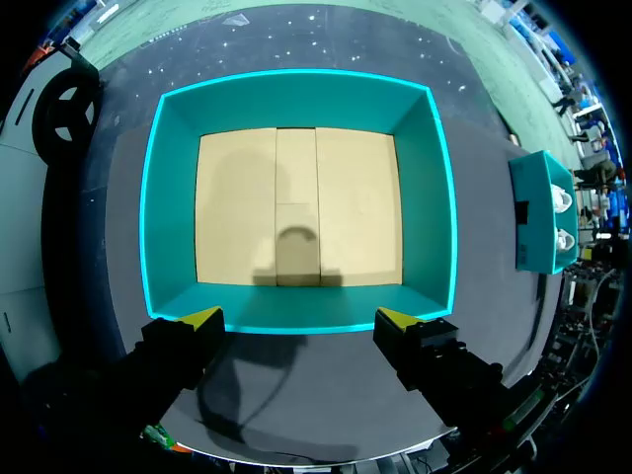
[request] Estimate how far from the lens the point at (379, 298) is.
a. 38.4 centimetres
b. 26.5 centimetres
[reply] b
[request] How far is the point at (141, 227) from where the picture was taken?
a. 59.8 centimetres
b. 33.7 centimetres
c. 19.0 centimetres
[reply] c
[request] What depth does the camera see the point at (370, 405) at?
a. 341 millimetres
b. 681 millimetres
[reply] a
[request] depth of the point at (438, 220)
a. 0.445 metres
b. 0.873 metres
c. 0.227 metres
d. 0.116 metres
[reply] c
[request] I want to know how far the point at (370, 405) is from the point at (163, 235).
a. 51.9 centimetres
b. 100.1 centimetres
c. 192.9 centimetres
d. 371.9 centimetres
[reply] a
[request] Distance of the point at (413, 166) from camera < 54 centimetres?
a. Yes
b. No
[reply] a
